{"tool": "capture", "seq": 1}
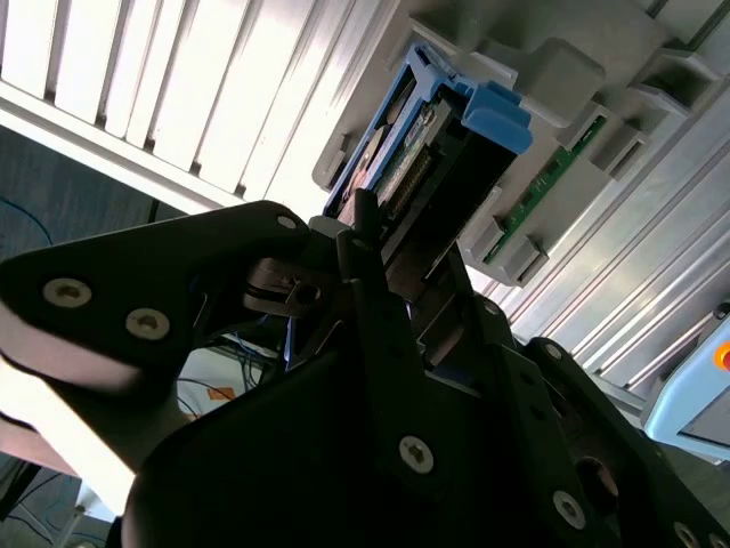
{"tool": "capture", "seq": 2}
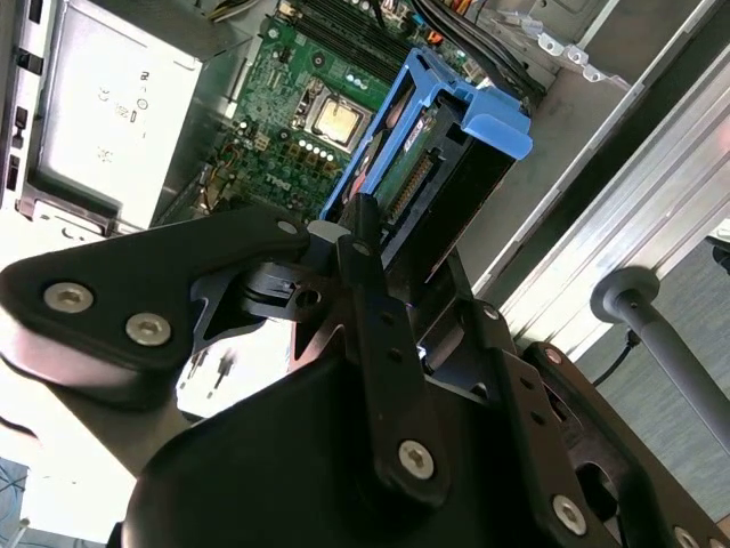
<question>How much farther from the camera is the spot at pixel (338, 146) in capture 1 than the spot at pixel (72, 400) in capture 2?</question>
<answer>28 centimetres.</answer>
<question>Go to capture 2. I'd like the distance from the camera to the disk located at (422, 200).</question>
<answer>14 centimetres.</answer>
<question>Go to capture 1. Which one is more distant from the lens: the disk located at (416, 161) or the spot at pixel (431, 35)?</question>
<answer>The spot at pixel (431, 35).</answer>
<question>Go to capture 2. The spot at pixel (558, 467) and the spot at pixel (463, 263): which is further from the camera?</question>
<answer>The spot at pixel (463, 263).</answer>
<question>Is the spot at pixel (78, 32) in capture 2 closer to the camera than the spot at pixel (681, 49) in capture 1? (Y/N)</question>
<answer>Y.</answer>
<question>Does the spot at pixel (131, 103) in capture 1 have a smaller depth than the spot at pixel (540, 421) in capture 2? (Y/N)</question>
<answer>N.</answer>
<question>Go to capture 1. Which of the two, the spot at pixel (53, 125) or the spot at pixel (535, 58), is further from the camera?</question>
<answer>The spot at pixel (53, 125).</answer>
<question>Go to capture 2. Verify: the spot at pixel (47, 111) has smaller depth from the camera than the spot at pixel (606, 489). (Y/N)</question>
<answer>N.</answer>
